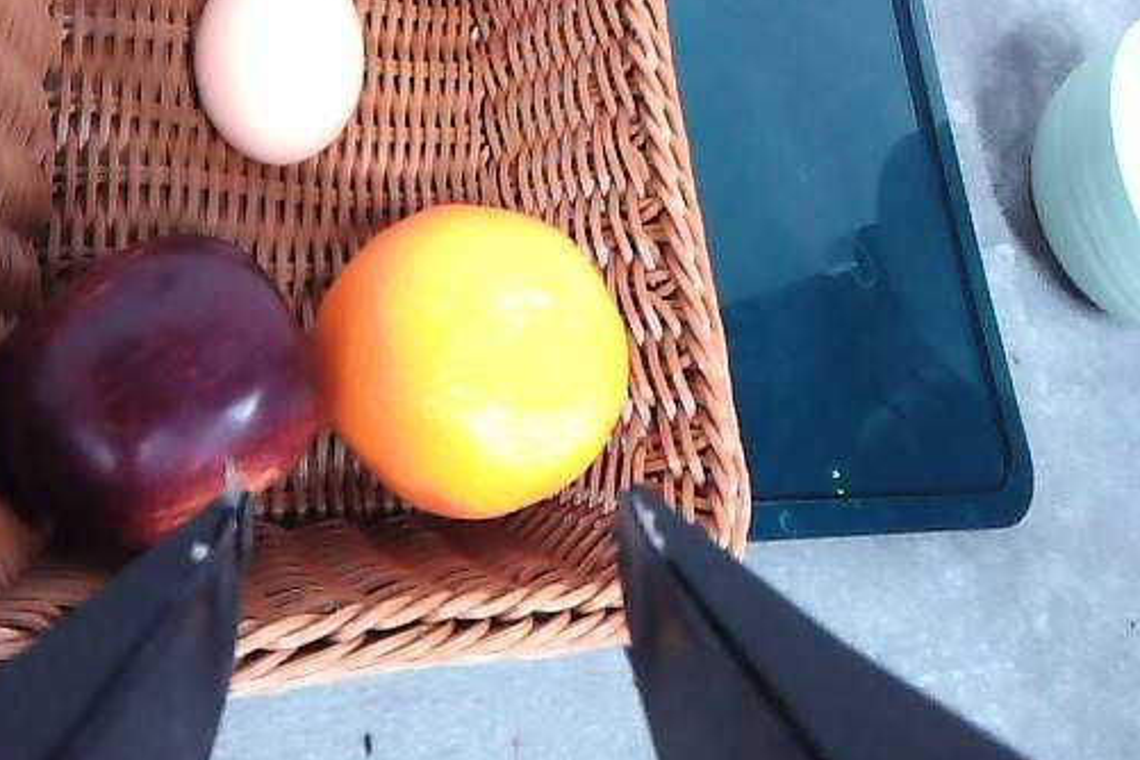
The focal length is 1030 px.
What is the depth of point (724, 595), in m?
0.098
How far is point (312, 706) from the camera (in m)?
0.265
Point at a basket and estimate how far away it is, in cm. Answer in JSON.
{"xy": [46, 142], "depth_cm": 26.5}
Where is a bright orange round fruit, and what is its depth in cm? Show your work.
Position in the image: (472, 331)
Opposite edges: (401, 224), (543, 494)
Size in pixels = √((543 − 401)² + (494 − 224)²) = 305 px
Physical size ≈ 7.2 cm
Distance = focal length × physical size / size in pixels = 1030 × 7.2 / 305 = 24.3 cm
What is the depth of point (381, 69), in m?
0.319
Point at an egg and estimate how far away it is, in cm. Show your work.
Position in the image: (281, 32)
Opposite edges: (194, 59), (362, 59)
Size in pixels = 362 − 194 = 168 px
Physical size ≈ 4.4 cm
Distance = focal length × physical size / size in pixels = 1030 × 4.4 / 168 = 27.0 cm
